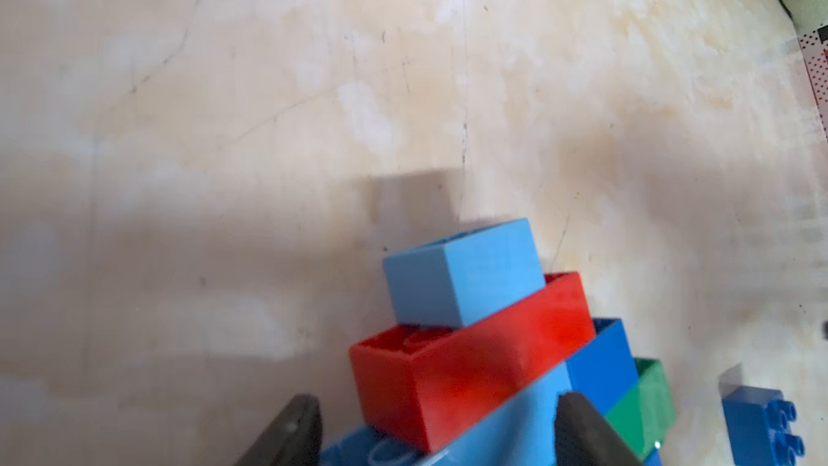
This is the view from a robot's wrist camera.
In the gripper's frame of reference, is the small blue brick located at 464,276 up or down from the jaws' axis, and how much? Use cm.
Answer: 2.3 centimetres up
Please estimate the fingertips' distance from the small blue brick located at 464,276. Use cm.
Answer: 3.0 centimetres
